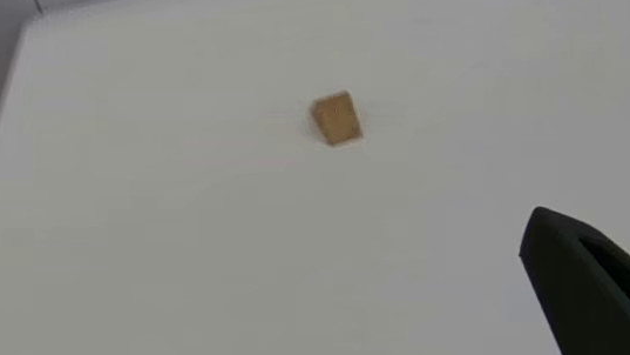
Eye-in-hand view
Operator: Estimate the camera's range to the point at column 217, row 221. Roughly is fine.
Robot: 20 inches.
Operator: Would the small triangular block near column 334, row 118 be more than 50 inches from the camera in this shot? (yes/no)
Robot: No.
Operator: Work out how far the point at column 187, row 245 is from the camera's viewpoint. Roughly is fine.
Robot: 20 inches.
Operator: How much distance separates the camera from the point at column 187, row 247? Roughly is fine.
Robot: 20 inches.
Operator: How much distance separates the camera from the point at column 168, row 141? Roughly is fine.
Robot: 23 inches.
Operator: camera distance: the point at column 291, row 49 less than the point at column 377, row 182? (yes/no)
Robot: No.
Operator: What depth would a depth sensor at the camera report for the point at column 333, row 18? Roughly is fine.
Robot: 27 inches.
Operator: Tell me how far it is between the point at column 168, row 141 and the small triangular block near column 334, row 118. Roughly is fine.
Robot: 5 inches.
